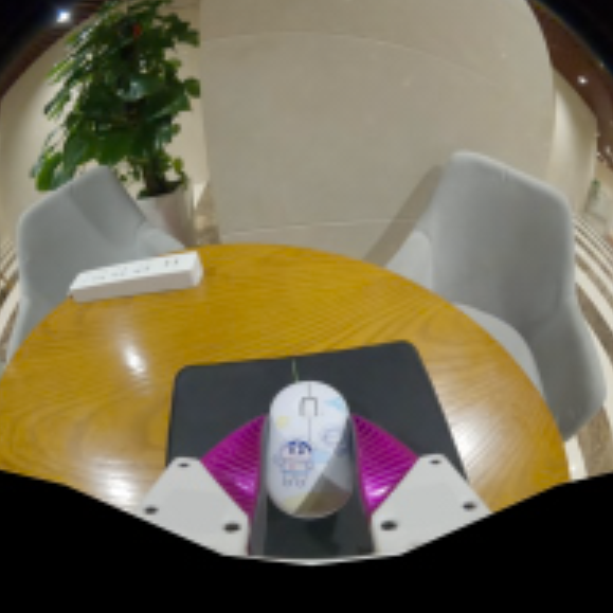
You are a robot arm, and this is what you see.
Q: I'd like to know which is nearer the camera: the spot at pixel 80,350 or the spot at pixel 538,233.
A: The spot at pixel 80,350, it seems.
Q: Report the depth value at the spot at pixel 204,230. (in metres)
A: That's 2.095 m.
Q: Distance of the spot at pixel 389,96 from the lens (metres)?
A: About 0.594 m.
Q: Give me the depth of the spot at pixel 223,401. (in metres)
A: About 0.233 m.
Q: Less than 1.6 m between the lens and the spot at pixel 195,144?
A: no
